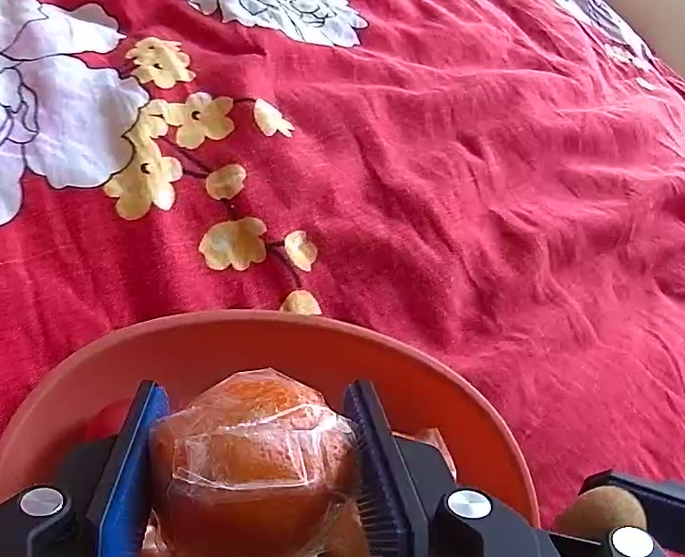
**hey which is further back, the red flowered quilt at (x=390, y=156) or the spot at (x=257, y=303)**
The red flowered quilt at (x=390, y=156).

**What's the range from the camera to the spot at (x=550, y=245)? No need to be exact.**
24 cm.

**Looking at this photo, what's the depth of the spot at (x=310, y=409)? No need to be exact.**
10 cm.

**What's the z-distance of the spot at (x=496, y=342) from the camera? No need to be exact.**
21 cm.

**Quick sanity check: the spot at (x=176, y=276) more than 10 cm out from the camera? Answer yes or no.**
Yes.

